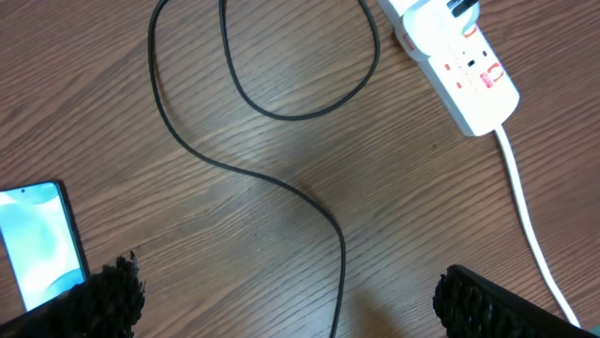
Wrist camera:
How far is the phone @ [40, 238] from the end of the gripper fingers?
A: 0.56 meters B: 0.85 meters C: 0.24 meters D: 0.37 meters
D
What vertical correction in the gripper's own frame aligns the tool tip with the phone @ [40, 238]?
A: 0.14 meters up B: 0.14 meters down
B
